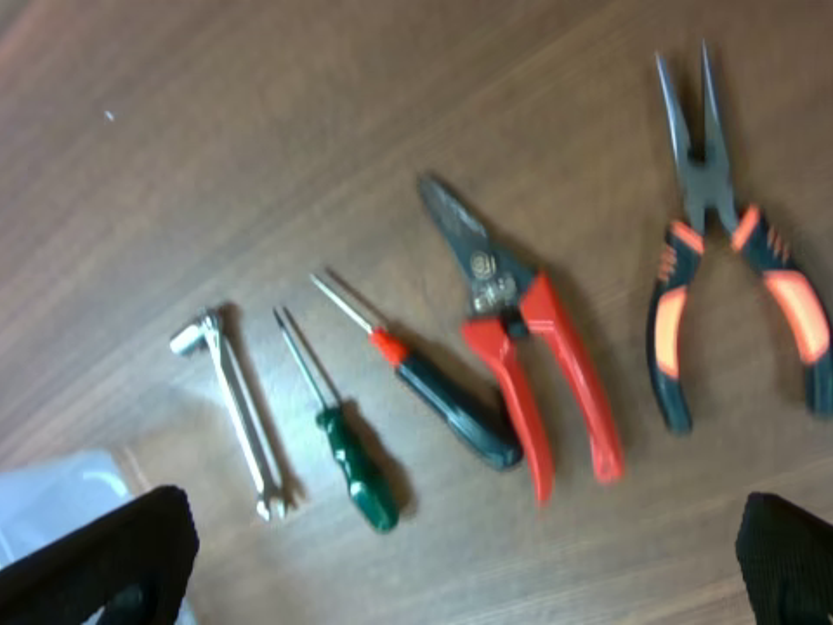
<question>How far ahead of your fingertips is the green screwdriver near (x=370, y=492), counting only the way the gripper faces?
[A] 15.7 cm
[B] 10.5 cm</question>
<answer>[A]</answer>
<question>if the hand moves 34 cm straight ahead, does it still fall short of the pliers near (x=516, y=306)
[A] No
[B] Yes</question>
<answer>[A]</answer>
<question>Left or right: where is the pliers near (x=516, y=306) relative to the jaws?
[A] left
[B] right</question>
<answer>[B]</answer>
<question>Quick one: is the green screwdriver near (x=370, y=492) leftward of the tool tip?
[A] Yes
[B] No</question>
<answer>[A]</answer>
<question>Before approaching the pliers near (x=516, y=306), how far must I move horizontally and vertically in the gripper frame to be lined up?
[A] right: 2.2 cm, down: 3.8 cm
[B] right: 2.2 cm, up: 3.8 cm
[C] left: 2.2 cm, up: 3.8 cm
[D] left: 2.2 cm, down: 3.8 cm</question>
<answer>[A]</answer>
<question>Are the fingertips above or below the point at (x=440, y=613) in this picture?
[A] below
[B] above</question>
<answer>[B]</answer>
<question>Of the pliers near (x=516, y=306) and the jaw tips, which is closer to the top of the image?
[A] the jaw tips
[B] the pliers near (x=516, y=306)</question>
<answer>[B]</answer>
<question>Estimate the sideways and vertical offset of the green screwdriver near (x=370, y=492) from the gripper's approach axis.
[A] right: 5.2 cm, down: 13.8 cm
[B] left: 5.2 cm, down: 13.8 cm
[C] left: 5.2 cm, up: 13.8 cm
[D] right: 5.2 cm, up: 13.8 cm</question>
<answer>[B]</answer>
